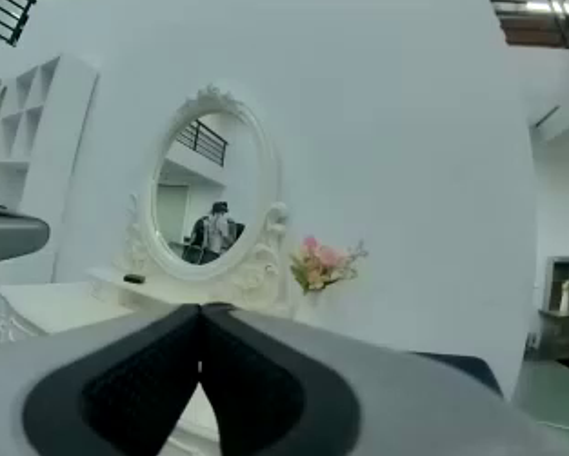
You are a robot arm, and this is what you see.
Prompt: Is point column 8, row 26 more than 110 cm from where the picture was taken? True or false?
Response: true

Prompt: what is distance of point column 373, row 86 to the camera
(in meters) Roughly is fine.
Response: approx. 0.84 m

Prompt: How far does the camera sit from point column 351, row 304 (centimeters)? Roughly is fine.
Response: approx. 81 cm

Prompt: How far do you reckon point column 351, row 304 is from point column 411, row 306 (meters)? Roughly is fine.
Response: approx. 0.16 m

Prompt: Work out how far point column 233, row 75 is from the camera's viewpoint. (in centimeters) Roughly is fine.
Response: approx. 96 cm

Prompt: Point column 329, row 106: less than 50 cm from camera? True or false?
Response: false

